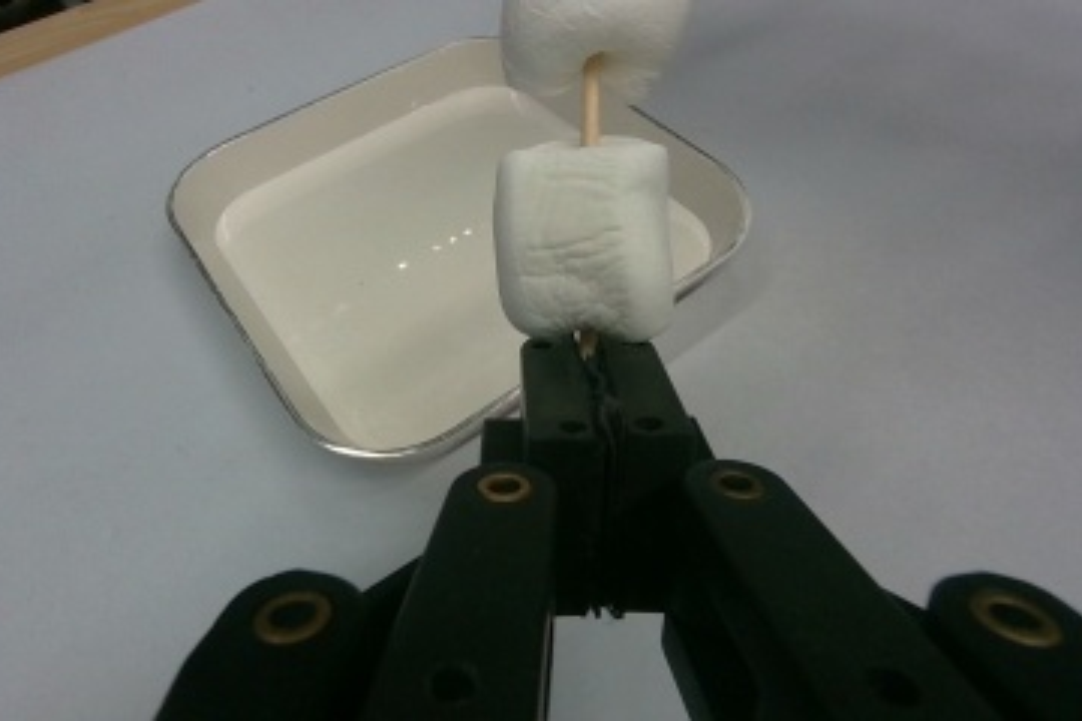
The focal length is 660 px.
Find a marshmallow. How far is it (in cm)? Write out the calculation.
Pixel: (584, 196)
Edge pixels: (578, 150), (586, 330)
Span in pixels = sqrt((586 - 578)^2 + (330 - 150)^2) = 180 px
Real span: about 2.7 cm
Depth = focal length * real span / span in pixels = 660 * 2.7 / 180 = 9.9 cm
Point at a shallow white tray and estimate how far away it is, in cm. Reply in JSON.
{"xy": [332, 211], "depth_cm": 23.4}
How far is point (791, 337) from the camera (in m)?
0.192
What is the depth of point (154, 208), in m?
0.245
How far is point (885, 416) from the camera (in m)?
0.176
